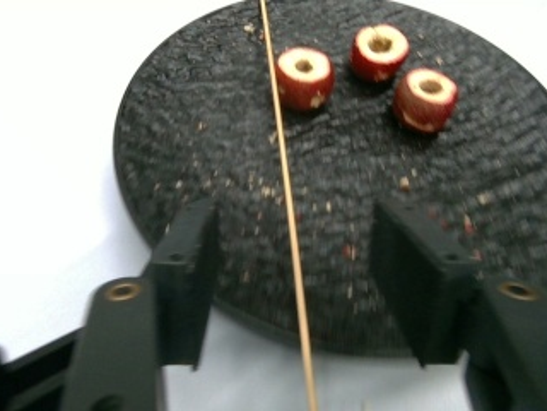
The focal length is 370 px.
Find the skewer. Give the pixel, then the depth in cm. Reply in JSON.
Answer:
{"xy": [286, 187], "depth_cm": 15.9}

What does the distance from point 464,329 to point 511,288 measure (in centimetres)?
1.2

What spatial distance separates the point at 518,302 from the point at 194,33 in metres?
0.190

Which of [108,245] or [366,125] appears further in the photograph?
[366,125]

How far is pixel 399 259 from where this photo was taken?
8.9 centimetres

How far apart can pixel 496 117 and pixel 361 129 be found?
0.067m

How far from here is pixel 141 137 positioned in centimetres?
15.6

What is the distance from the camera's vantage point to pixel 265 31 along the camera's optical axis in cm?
20.8

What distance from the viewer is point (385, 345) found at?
0.393ft

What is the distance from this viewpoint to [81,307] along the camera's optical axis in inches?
5.46

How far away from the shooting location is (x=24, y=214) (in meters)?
0.157

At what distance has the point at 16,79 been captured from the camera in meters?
0.200

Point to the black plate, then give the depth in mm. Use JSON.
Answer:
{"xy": [510, 172], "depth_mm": 171}

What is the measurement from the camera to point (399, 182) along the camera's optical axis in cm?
17.1

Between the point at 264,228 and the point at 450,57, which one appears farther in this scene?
the point at 450,57

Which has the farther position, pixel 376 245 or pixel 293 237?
pixel 293 237

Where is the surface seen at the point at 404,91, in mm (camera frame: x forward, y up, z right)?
(178, 54, 62)

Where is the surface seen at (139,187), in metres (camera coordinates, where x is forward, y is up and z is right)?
(0.142, 0.007, -0.052)

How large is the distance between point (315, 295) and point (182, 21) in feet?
0.651
